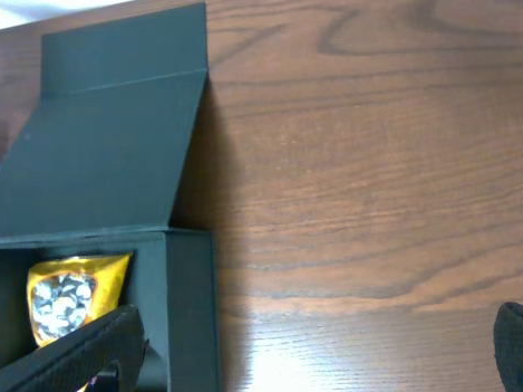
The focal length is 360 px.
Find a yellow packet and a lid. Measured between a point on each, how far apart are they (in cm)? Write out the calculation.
Yellow packet: pixel (75, 284), depth ≈ 33.0 cm
Lid: pixel (85, 180), depth ≈ 31.6 cm
Gap in the image plane ≈ 9.7 cm
Depth gap = 33.0 - 31.6 = 1.4 cm
Straight-line distance = √(gap in the image plane² + depth gap²) = √(9.7² + 1.4²) = 9.8 cm
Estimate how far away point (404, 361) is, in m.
0.310
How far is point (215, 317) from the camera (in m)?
0.338
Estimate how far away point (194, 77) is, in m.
0.369
